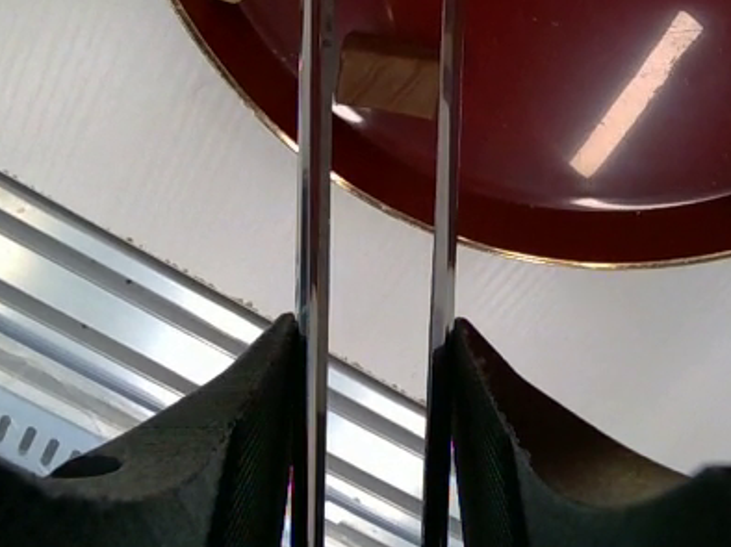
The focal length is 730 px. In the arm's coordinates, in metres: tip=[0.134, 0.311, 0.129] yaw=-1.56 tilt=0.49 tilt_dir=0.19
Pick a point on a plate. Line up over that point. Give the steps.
Plate: pixel (531, 25)
Going straight down, the gripper lands at: (407, 190)
Gap right in the picture ≈ 0.038 m
Gap up in the picture ≈ 0.052 m
Picture right, in the arm's axes = (cos(yaw), sin(yaw)) = (cos(-1.56), sin(-1.56)) = (0.011, -1.000)
Picture up, in the arm's axes = (-sin(yaw), cos(yaw)) = (1.000, 0.011)
Move = gap right × picture right + gap up × picture up = 0.038 × (0.011, -1.000) + 0.052 × (1.000, 0.011) = (0.052, -0.037) m
Target = tip + move = (0.134, 0.311) + (0.052, -0.037) = (0.186, 0.274) m
Distance to move = √(0.052² + (-0.037)²) = 0.064 m
Lined up to begin with (within 0.02 m)? 0.064 ≥ 0.02, so no
